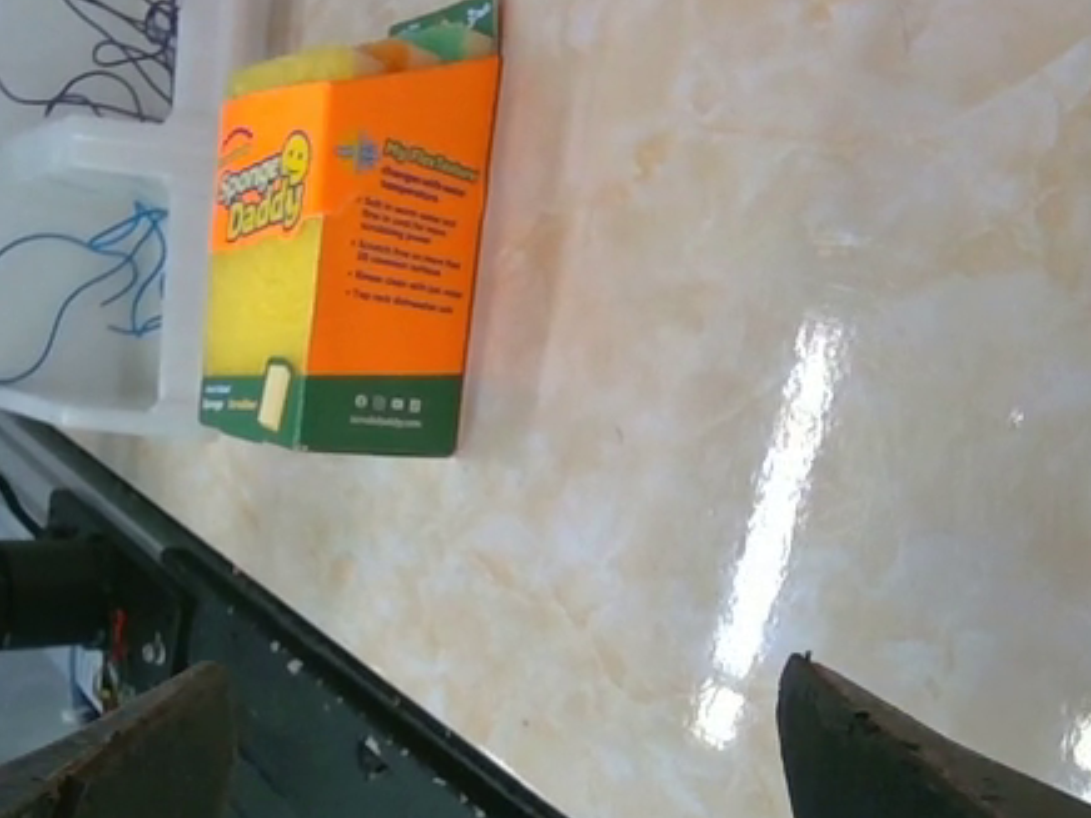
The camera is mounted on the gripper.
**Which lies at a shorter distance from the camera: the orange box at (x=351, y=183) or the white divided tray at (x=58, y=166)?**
the orange box

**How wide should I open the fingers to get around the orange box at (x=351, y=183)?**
9.4 centimetres

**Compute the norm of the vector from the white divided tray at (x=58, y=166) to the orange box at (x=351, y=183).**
20.0 centimetres

